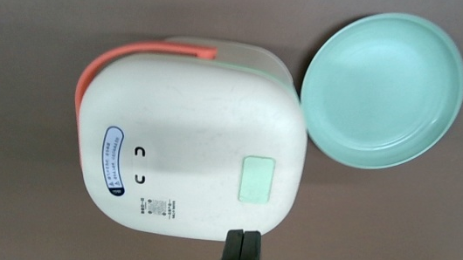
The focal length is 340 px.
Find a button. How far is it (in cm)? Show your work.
Position in the image: (257, 179)
Edge pixels: (241, 178), (272, 182)
Apparent size = sqrt((272 - 241)^2 + (182 - 178)^2) = 31 px
Real size: about 2.5 cm
Depth = focal length * real size / apparent size = 340 * 2.5 / 31 = 27.4 cm
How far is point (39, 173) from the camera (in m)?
0.484
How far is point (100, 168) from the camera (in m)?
0.269
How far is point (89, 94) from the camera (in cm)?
25.7
